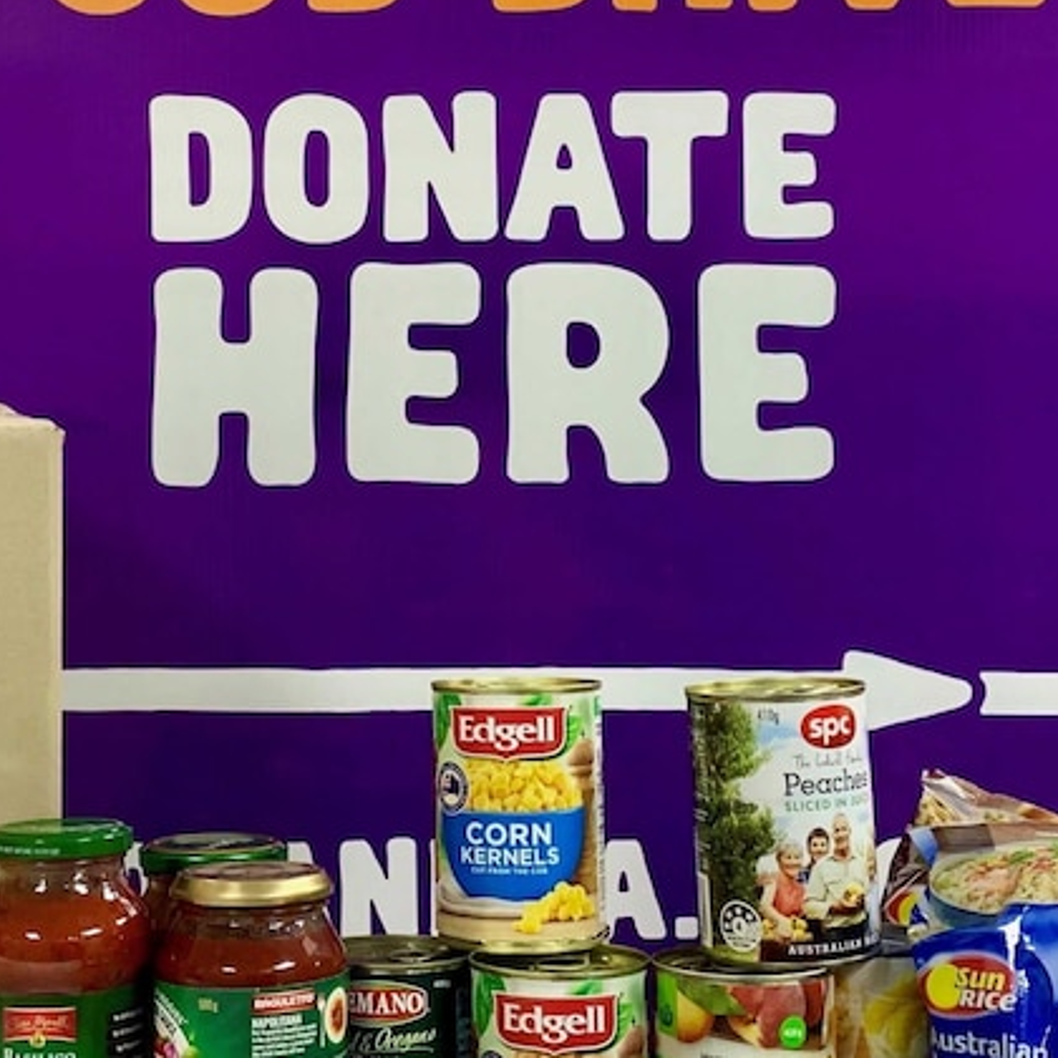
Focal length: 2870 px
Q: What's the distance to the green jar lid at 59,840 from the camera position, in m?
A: Roughly 1.19 m from the viewpoint.
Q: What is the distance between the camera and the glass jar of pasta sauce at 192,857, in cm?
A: I'd say 128 cm.
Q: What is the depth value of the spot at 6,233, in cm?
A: It's about 156 cm away.
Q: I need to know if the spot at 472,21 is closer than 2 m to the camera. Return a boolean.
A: true
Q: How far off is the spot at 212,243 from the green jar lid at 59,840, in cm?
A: Somewhere around 46 cm.
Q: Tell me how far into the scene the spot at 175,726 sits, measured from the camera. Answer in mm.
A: Approximately 1547 mm.
